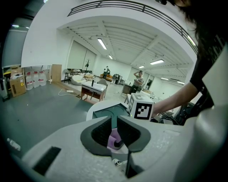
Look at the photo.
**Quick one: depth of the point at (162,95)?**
That's 444.6 cm.

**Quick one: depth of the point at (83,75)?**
That's 353.9 cm.

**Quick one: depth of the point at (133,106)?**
That's 14.8 cm.

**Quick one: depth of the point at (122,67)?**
That's 462.6 cm.

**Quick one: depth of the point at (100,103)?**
That's 46.7 cm.

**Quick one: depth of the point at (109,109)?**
That's 33.3 cm.

